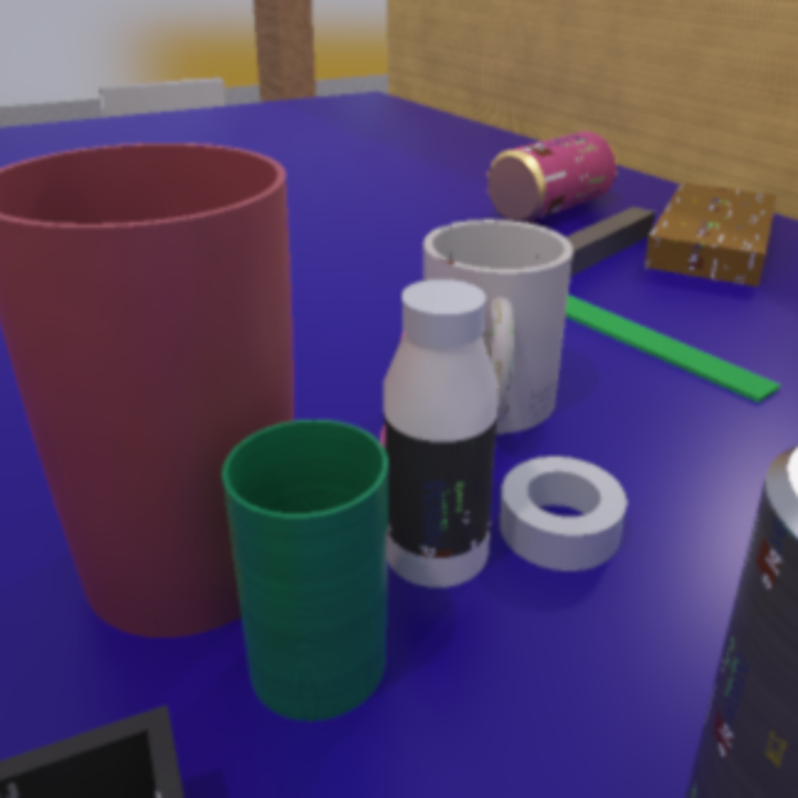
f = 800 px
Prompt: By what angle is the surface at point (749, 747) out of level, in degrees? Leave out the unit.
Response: 90

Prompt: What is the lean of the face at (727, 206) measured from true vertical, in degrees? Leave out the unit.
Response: 90

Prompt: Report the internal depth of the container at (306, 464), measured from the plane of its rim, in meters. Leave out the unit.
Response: 0.08

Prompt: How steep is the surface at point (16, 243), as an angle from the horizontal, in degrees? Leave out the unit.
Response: 89

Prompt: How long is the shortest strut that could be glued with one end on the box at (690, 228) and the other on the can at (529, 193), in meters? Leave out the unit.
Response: 0.06

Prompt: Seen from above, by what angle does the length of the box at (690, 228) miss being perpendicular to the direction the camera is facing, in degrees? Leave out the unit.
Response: 64

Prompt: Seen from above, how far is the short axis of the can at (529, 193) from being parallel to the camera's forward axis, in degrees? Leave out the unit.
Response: 44

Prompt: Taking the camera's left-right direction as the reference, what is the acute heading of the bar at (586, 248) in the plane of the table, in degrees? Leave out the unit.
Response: 47

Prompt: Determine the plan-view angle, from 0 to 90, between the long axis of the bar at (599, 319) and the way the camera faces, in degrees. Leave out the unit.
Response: 38

